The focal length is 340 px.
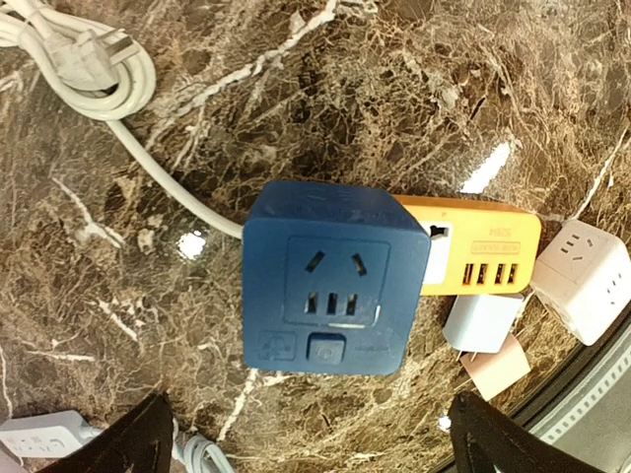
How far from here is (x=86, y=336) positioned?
218mm

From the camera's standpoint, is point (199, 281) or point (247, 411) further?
point (247, 411)

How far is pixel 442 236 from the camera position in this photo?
0.166 meters

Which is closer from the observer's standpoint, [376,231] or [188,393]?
[376,231]

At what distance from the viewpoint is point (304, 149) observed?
18.1cm

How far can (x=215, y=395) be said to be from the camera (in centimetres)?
23.3

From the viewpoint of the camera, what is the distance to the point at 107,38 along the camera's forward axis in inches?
5.49

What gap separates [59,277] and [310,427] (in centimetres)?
22.6

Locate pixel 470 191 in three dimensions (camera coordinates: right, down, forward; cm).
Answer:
(10.0, -2.8, 18.9)

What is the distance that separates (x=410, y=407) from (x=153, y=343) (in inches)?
8.01

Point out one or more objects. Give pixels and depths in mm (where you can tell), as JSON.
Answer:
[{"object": "white power strip", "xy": [35, 434]}, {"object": "white cube adapter", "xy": [590, 281], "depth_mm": 149}, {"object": "grey cable", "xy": [89, 59]}, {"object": "pink charger", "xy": [496, 365], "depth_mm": 198}, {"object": "blue cube plug", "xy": [330, 286], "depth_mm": 105}, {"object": "orange power strip", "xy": [483, 258], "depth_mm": 168}]

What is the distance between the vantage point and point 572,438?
27.2 centimetres

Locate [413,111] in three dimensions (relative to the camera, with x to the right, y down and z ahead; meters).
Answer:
(0.060, -0.071, 0.175)

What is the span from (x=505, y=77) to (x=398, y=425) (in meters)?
0.270

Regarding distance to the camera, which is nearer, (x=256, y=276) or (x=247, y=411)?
(x=256, y=276)

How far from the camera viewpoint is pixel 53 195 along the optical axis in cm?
18.5

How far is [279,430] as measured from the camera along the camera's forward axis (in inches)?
9.62

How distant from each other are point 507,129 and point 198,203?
0.190 m
